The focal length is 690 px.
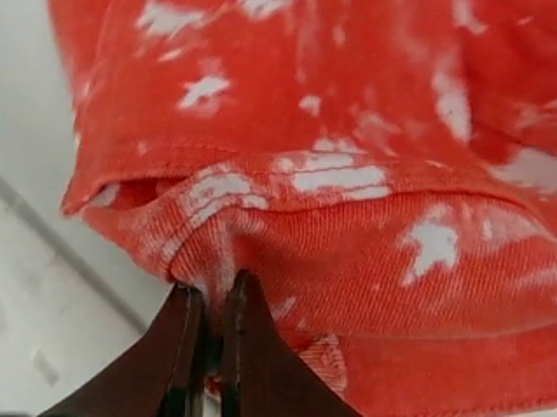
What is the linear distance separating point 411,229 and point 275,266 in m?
0.036

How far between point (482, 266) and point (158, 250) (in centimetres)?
8.4

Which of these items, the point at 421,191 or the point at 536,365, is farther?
the point at 536,365

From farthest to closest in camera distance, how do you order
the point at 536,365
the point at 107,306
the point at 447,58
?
the point at 107,306 > the point at 447,58 > the point at 536,365

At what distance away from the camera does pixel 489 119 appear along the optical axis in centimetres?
28.2

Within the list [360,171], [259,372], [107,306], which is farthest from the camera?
[107,306]

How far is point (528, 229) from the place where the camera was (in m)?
0.183

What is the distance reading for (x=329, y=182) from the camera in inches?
6.00

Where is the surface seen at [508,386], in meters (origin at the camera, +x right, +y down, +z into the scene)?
(0.074, 0.058, 0.227)

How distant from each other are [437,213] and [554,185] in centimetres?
11.9

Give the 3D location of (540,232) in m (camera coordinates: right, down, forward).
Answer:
(0.069, 0.006, 0.186)

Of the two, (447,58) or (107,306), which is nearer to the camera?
(447,58)

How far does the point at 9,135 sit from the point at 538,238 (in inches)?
10.80

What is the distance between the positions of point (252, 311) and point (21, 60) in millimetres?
284

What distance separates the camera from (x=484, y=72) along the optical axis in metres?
0.283

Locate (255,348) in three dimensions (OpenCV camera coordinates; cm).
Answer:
(-0.3, 2.0, 9.9)

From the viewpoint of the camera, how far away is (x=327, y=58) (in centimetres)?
23.0

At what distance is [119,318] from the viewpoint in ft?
1.130

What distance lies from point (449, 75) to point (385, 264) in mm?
134

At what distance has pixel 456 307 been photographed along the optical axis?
177mm

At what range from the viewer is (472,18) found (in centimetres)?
28.4

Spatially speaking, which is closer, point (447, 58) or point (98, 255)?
point (447, 58)

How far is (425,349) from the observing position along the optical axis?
0.215 metres
